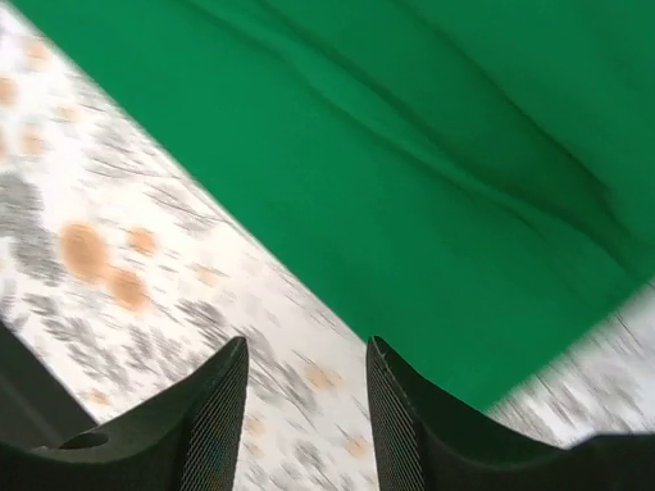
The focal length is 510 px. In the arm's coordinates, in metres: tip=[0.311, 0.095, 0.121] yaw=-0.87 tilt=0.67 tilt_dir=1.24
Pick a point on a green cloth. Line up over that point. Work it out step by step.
Green cloth: at (473, 154)
Where the gripper would land: (395, 256)
Gap right in the image ≈ 0.032 m
Gap up in the image ≈ 0.050 m
Image right, in the arm's axes = (cos(yaw), sin(yaw)) = (cos(-0.87), sin(-0.87)) = (0.645, -0.764)
Image up, in the arm's axes = (-sin(yaw), cos(yaw)) = (0.764, 0.645)
Move = gap right × image right + gap up × image up = 0.032 × (0.645, -0.764) + 0.050 × (0.764, 0.645) = (0.059, 0.008) m
Goal = tip + move = (0.311, 0.095) + (0.059, 0.008) = (0.370, 0.103) m
Distance to move = √(0.059² + 0.008²) = 0.060 m
Lined up already (within 0.02 m)? 0.060 ≥ 0.02, so no
